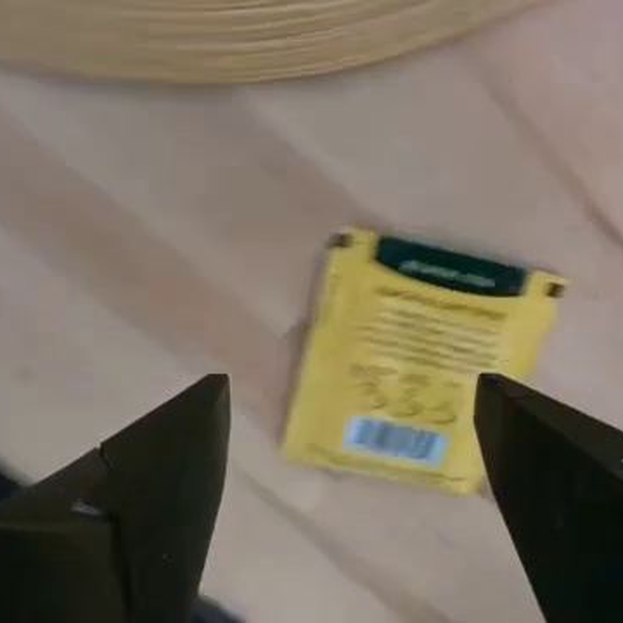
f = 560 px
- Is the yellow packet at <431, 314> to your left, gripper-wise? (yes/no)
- No.
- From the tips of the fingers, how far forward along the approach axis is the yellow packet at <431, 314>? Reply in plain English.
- Counting only the direction the gripper points, the yellow packet at <431, 314> is ahead of the jaw tips by 5.1 centimeters.
